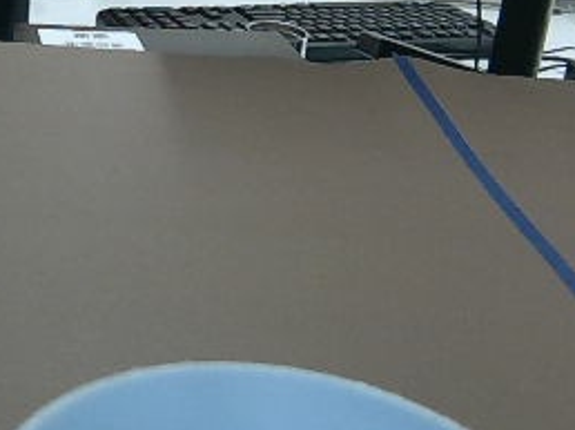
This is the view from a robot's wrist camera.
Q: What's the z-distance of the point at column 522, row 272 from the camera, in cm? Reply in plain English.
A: From the viewpoint of this photo, the point at column 522, row 272 is 48.5 cm away.
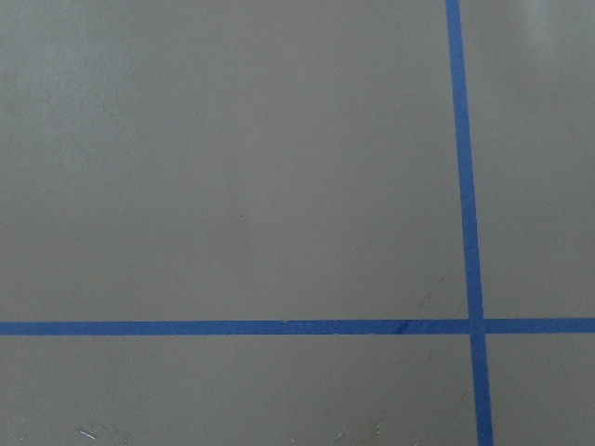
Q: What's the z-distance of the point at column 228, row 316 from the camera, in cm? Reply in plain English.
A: From the viewpoint of this photo, the point at column 228, row 316 is 31.4 cm away.
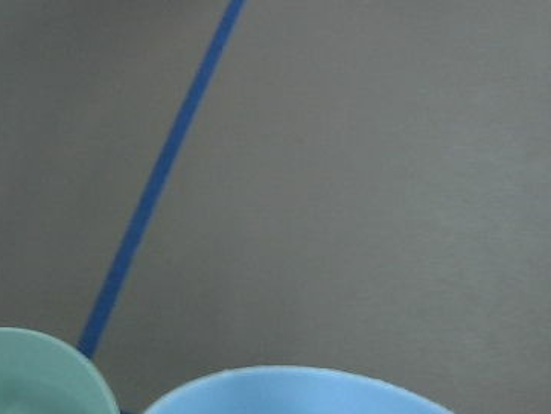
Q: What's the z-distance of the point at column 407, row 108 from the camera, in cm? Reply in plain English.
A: From the viewpoint of this photo, the point at column 407, row 108 is 45.4 cm away.
